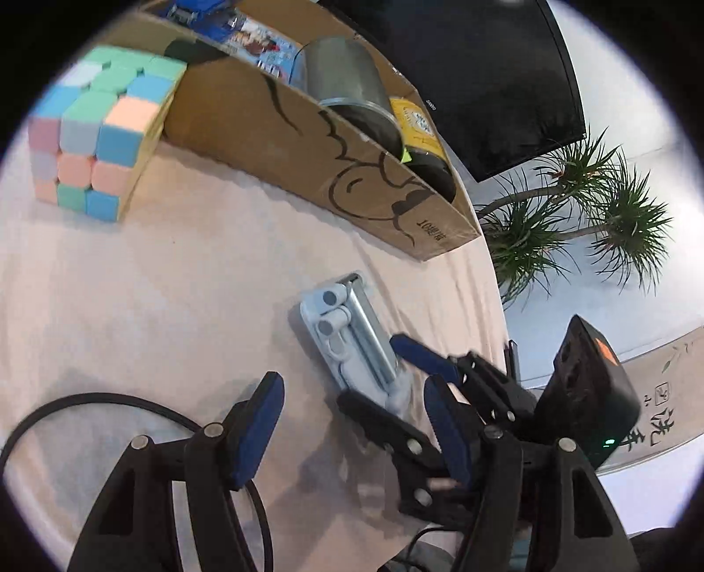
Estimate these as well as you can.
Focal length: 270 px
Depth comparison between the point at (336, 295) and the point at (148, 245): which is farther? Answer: the point at (336, 295)
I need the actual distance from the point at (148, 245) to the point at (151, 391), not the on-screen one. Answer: 7.5 centimetres
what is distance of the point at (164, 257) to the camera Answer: 11.9 centimetres
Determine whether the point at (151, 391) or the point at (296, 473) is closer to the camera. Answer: the point at (151, 391)
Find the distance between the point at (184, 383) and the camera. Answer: 11.2 centimetres
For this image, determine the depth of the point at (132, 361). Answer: 9.4 centimetres
